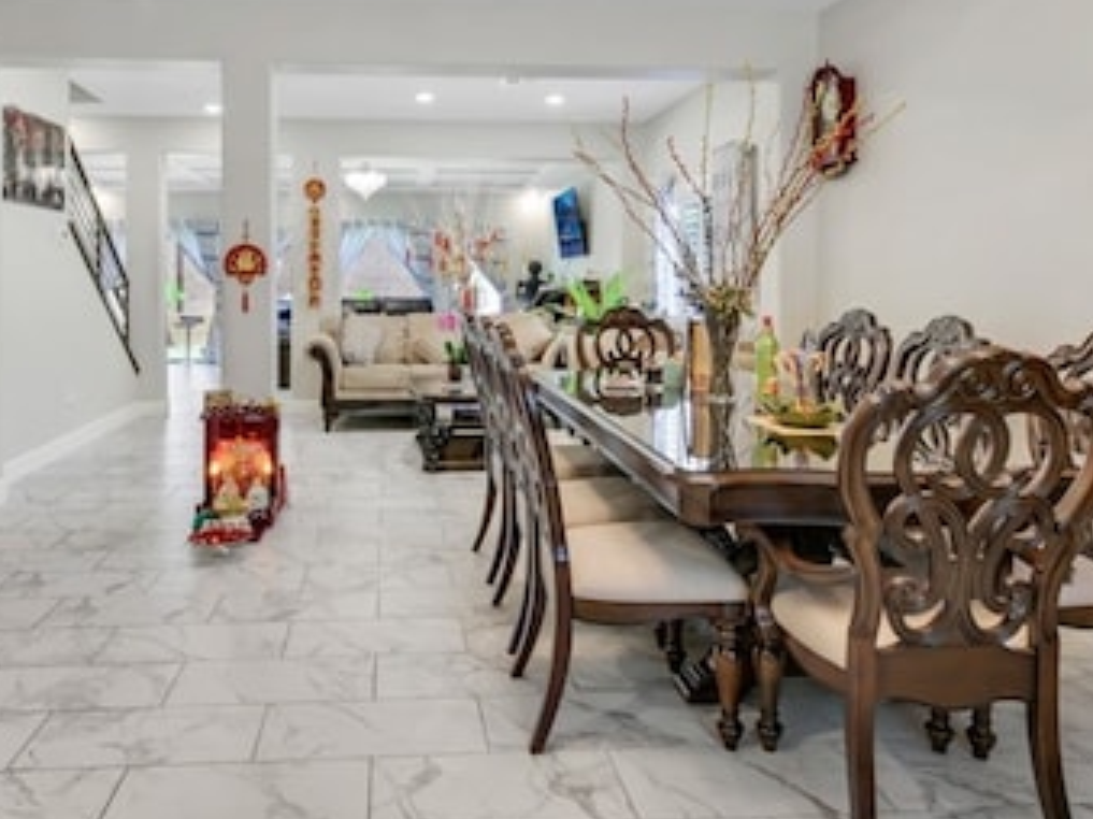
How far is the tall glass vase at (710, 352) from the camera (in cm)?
275.2
